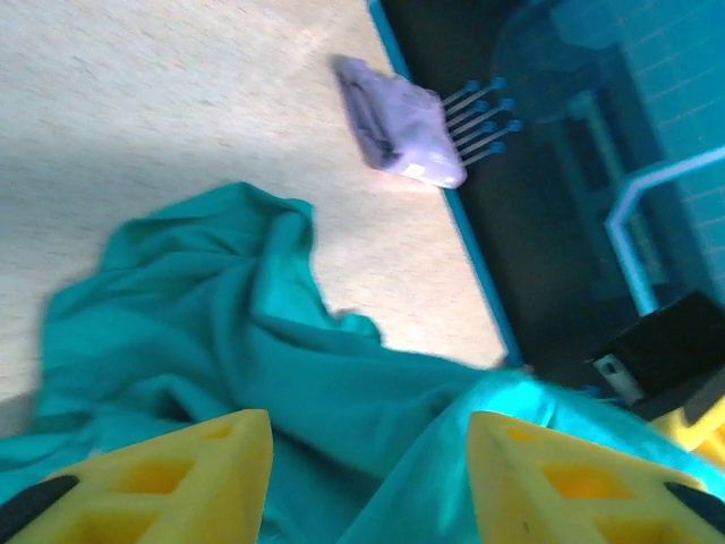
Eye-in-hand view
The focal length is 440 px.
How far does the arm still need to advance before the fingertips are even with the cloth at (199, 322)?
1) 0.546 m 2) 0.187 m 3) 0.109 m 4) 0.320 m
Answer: 2)
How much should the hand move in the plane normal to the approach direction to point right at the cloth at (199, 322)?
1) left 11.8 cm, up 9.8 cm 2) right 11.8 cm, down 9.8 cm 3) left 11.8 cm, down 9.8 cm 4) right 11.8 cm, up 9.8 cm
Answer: 3)
